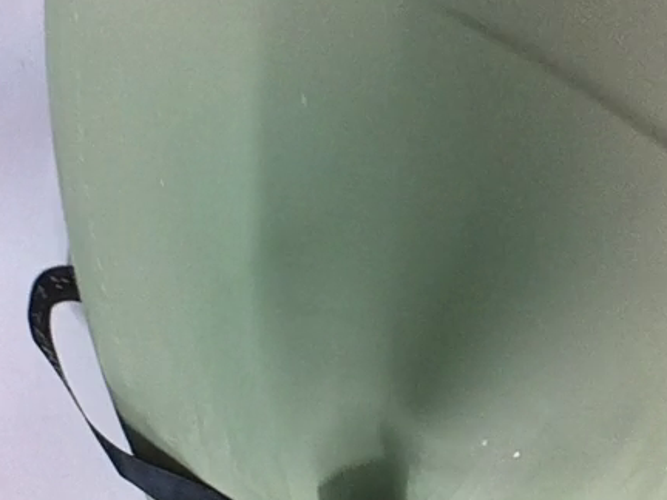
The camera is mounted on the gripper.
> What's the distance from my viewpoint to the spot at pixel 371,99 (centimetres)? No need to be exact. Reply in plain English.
The spot at pixel 371,99 sits 10 cm from the camera.
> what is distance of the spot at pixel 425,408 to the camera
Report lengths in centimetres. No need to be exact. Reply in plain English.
The estimated depth of the spot at pixel 425,408 from the camera is 11 cm.
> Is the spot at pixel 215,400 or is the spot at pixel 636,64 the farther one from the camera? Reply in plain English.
Checking the spot at pixel 215,400 against the spot at pixel 636,64, the farther from the camera turns out to be the spot at pixel 215,400.
